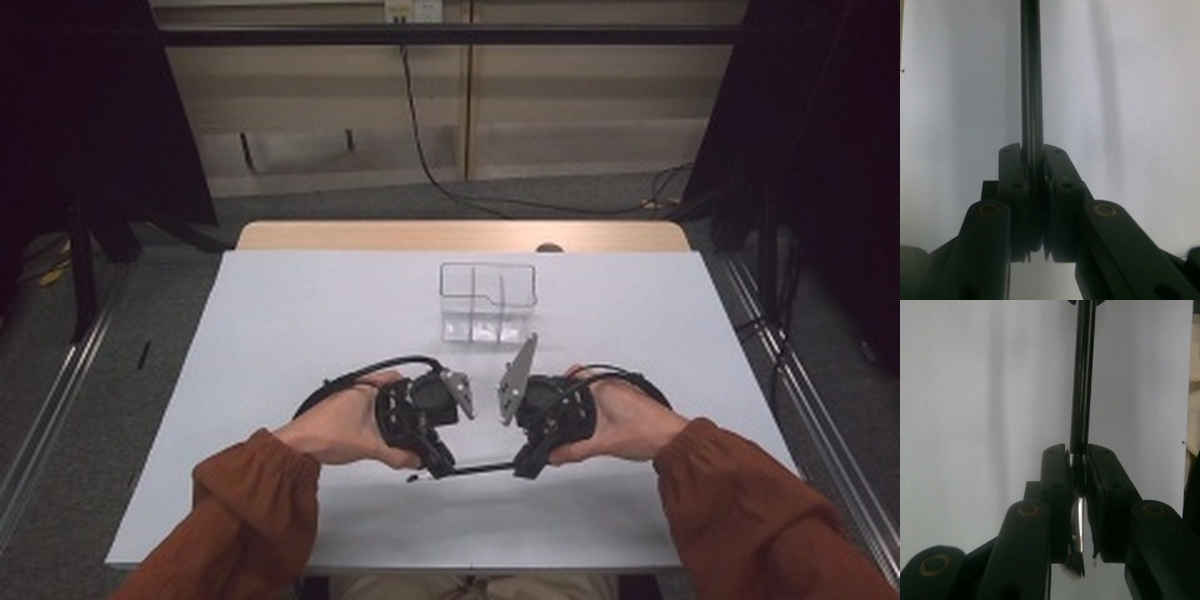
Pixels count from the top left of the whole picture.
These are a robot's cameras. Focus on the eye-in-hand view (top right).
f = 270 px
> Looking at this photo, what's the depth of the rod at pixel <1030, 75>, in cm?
The distance from the camera to the rod at pixel <1030, 75> is 9.6 cm.
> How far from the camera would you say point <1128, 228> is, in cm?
The distance between the lens and point <1128, 228> is 6.6 cm.
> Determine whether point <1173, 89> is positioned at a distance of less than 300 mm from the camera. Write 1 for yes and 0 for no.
1
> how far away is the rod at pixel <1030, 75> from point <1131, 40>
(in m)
Taking depth into account, point <1131, 40> and the rod at pixel <1030, 75> are 0.085 m apart.
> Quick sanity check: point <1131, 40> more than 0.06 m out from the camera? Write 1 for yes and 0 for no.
1
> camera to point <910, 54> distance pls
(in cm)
The z-distance from the camera to point <910, 54> is 15.9 cm.
